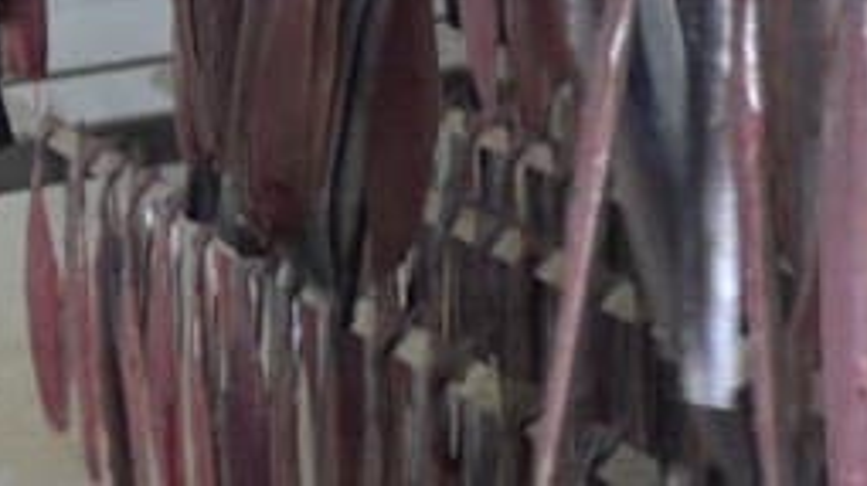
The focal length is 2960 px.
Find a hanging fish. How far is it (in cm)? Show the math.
Position in the image: (45, 297)
Edge pixels: (35, 137), (56, 429)
Span in the image = sqrt((56 - 35)^2 + (429 - 137)^2) = 293 px
True span: about 19.2 cm
Depth = focal length * true span / span in the image = 2960 * 19.2 / 293 = 194.0 cm
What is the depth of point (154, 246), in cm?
175.3
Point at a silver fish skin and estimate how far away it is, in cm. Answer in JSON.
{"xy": [708, 171], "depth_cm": 103.4}
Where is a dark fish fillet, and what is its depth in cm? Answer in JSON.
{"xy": [402, 120], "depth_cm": 123.6}
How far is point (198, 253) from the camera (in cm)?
171.4
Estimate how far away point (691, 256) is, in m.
1.046
